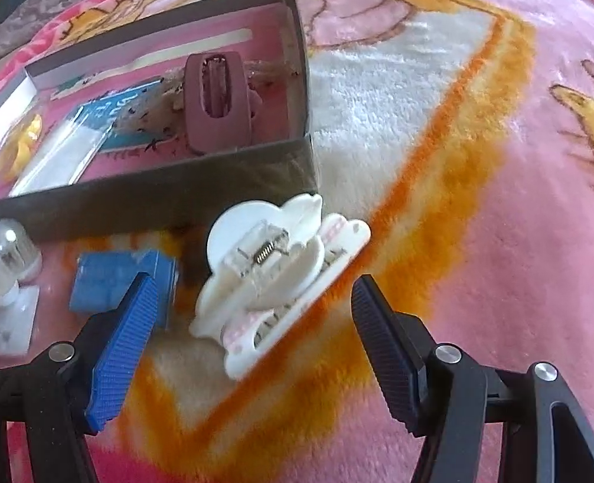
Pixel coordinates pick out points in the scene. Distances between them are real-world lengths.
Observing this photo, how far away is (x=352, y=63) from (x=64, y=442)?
0.829ft

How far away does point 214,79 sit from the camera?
178mm

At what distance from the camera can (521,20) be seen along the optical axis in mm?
234

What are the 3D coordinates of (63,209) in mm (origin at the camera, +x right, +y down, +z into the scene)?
(-113, -12, 149)

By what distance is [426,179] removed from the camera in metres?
0.155

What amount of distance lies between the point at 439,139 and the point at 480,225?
52 millimetres

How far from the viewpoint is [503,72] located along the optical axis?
0.190m

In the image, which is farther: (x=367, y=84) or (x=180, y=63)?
(x=180, y=63)

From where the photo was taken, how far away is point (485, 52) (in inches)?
8.11

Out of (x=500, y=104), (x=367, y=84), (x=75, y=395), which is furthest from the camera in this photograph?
(x=367, y=84)

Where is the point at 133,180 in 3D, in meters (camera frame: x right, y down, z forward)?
(-0.067, -0.024, 0.136)

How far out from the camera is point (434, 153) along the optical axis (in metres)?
0.162

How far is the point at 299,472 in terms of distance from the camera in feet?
0.341

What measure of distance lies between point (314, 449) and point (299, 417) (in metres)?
0.013

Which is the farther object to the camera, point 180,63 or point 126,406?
point 180,63

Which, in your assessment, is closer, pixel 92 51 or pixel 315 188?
pixel 315 188

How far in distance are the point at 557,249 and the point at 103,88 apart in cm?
34.9

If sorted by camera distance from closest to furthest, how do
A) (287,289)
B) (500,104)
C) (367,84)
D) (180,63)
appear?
(287,289) < (500,104) < (367,84) < (180,63)

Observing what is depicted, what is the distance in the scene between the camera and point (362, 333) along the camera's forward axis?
110mm

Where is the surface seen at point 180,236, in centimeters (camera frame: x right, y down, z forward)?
(-5.5, -0.2, 16.5)

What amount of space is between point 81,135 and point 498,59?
28.9 cm

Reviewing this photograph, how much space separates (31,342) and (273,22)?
0.302 meters

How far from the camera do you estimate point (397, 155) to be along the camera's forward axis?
0.548ft
